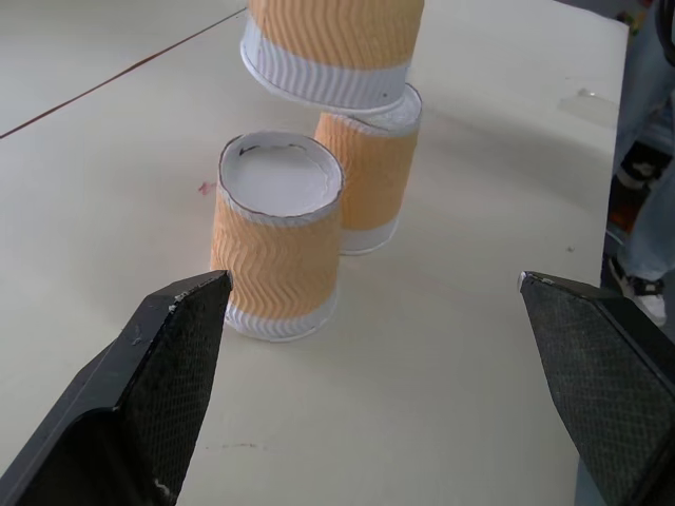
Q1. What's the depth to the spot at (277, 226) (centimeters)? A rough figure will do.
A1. 16cm

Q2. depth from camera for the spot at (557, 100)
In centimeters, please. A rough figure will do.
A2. 42cm

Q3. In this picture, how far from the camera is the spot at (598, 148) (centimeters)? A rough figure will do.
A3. 38cm

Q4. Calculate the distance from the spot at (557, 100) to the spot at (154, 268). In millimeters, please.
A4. 411mm

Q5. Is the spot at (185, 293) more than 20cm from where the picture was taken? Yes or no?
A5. no

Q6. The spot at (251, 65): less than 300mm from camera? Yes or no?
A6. yes

